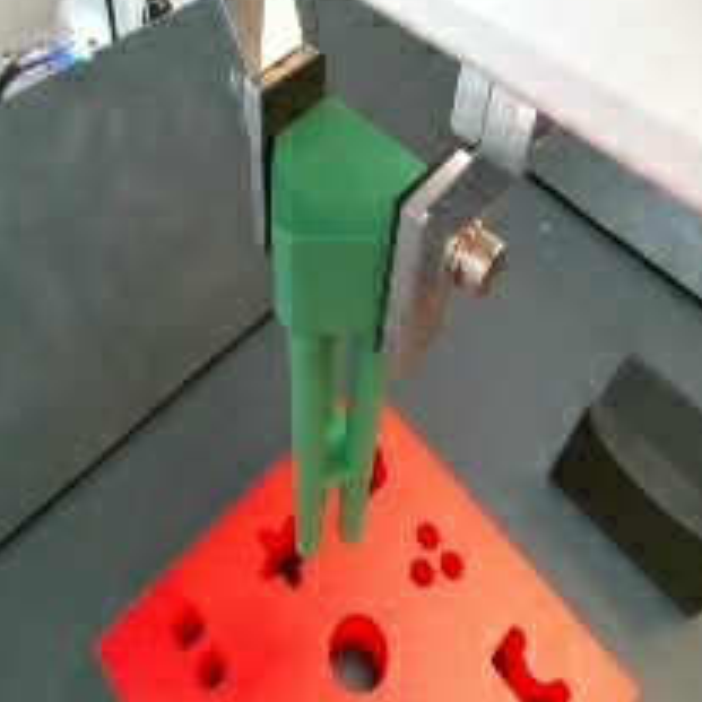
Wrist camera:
Give me the range from the camera to the surface at (235, 591).
A) 62.4 centimetres
B) 32.2 centimetres
C) 16.6 centimetres
B
The surface at (147, 354) and the surface at (137, 696): which of them is farther from the lens?
A) the surface at (137, 696)
B) the surface at (147, 354)
B
Estimate depth: the surface at (208, 357).
A) 27.1 centimetres
B) 77.4 centimetres
C) 16.0 centimetres
D) 45.8 centimetres
D
Is the separation between the surface at (435, 296) and the camera under 6.7 centimetres?
A) Yes
B) No
B
Check which of the surface at (646, 266) and the surface at (388, 618) is farther from the camera.
A) the surface at (388, 618)
B) the surface at (646, 266)
B
